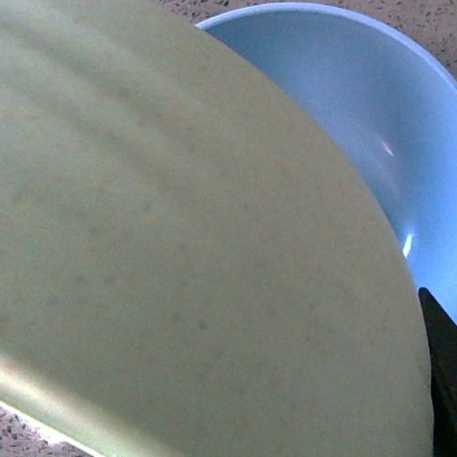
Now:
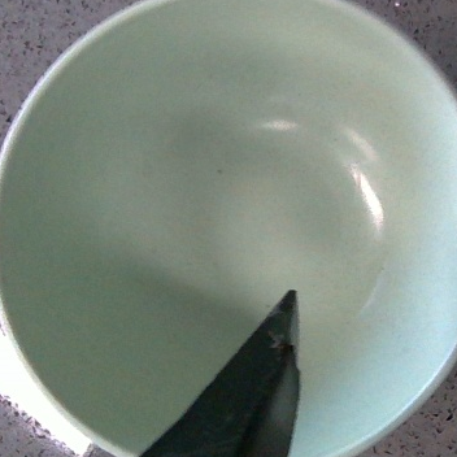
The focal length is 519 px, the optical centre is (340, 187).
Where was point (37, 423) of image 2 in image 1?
hidden
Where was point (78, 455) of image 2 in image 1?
hidden
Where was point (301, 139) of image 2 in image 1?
moved
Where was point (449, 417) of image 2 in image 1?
hidden
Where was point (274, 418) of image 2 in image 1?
on the gripper
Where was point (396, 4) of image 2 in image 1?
out of view
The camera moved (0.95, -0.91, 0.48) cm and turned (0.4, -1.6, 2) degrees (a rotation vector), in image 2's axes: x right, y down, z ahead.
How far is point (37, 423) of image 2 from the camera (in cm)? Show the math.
Match in image 1: hidden, so can't triangulate
Depth by eye ≈ 20.2 cm
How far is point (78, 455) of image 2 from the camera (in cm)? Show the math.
Match in image 1: hidden, so can't triangulate
Depth by eye ≈ 19.9 cm
